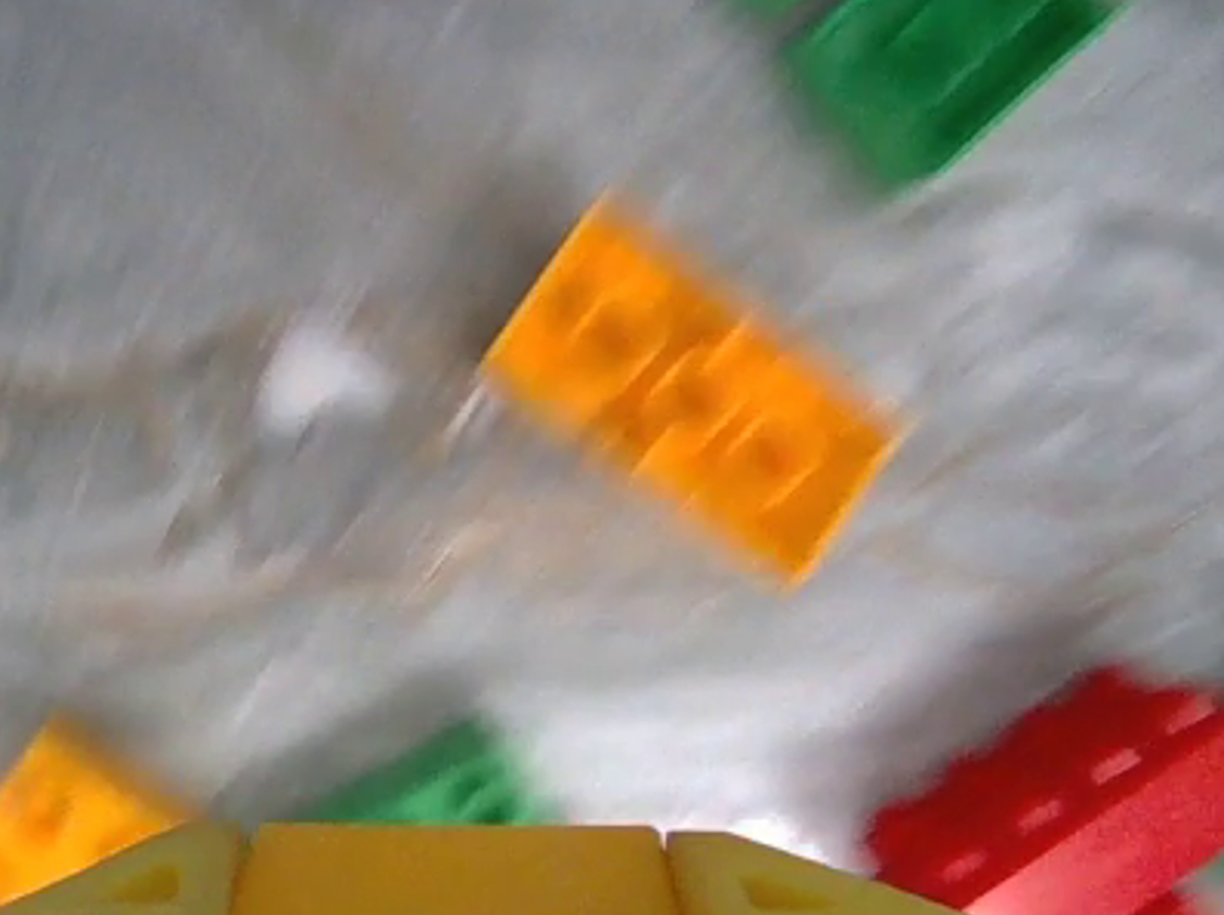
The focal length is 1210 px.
In the real world, the longest dimension of the orange-yellow lego at x=627, y=349 is about 2.5 inches.
Width-wise, the orange-yellow lego at x=627, y=349 comes in at 1.3 inches.
The vector from the green lego at x=454, y=780 to the orange-yellow lego at x=627, y=349 has a length of 3.0 inches.
